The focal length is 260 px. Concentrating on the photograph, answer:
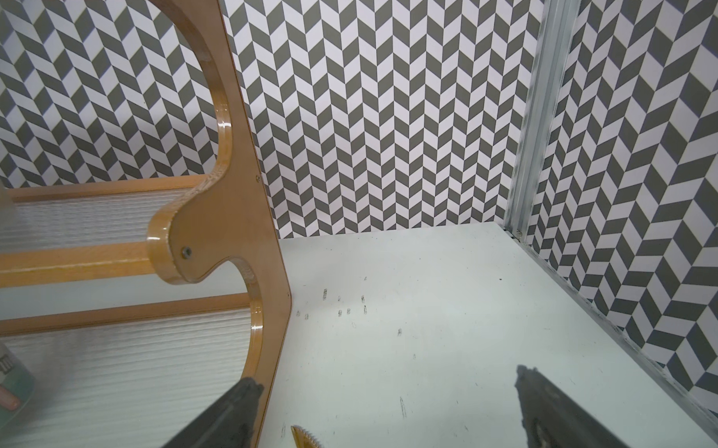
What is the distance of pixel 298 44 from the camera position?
15.75 inches

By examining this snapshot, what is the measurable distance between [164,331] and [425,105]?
46.9 cm

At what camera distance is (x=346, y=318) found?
12.39 inches

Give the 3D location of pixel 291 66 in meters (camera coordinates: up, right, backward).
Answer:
(0.223, -0.101, -0.410)

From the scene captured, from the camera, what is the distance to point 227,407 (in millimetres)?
77

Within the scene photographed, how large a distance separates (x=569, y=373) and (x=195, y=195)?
34.0cm

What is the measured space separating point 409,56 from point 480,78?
12.0 centimetres

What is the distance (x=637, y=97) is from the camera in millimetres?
278

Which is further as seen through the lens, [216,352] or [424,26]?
[424,26]

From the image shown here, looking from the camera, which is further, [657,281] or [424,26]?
[424,26]

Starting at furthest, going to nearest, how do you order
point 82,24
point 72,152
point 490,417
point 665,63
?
1. point 72,152
2. point 82,24
3. point 665,63
4. point 490,417

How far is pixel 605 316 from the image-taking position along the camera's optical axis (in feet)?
1.094

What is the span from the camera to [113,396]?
24.4 centimetres

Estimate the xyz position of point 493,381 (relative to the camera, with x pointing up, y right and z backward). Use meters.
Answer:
(-0.138, 0.126, -0.235)

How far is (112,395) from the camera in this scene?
0.804 ft

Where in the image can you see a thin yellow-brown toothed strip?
[306, 440]

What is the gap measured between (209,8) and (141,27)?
0.303 m

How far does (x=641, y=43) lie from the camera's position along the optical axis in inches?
10.63
